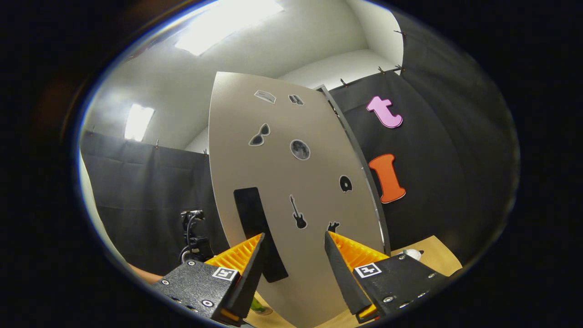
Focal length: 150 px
[INFO] the point at x=395, y=78 camera distance: 51.9 centimetres.
[INFO] viewer distance to the point at x=396, y=224: 48.6 centimetres.
[INFO] estimated 3D distance, the point at x=233, y=132 to the point at x=383, y=84: 84.2 centimetres.
[INFO] greater camera distance (the point at x=223, y=142, the point at x=402, y=225): The point at x=402, y=225.
[INFO] the point at x=383, y=84 camera depth: 55.9 centimetres.
